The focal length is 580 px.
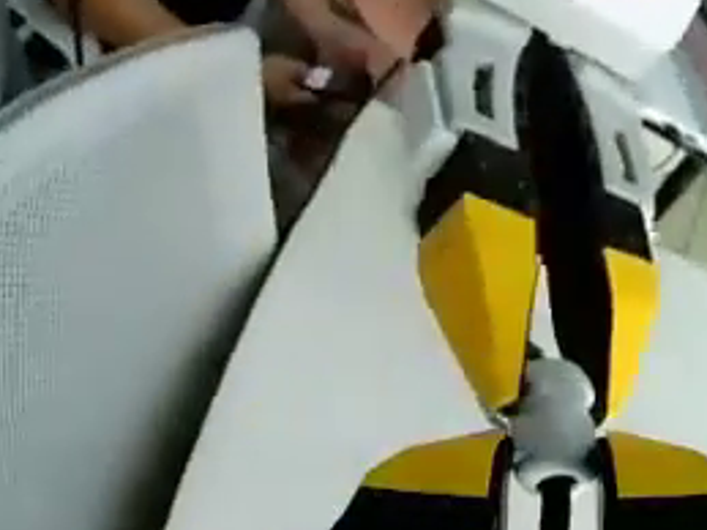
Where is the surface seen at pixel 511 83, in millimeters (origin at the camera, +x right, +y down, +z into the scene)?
(46, -54, 160)

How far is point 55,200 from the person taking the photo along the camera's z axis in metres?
0.24

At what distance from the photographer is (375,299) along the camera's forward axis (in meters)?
0.42

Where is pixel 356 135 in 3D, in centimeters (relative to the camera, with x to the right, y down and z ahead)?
(0.1, -12.0, 53.7)

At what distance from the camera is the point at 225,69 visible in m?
0.31

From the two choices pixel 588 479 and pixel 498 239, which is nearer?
pixel 588 479

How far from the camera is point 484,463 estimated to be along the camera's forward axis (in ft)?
0.32

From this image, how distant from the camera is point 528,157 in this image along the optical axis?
14.8 cm

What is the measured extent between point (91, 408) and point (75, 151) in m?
0.13

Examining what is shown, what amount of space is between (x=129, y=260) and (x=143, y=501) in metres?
0.14

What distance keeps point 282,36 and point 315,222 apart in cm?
57.9

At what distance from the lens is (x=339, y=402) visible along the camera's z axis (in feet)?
1.19

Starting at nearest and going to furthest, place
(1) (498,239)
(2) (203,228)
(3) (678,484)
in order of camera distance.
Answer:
(3) (678,484) → (1) (498,239) → (2) (203,228)

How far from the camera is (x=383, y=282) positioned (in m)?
0.44

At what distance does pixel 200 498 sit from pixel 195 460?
22 mm

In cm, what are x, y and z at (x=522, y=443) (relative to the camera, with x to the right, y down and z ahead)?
(3.2, 3.7, 10.9)

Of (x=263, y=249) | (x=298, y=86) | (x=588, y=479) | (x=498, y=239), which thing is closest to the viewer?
(x=588, y=479)

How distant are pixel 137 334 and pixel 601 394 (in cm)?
25.7

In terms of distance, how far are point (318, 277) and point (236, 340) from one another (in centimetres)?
7.5

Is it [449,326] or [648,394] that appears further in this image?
[648,394]

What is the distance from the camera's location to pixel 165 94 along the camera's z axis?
0.28 metres

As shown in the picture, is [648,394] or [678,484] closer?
[678,484]

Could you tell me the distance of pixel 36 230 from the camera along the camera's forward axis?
23.0 cm
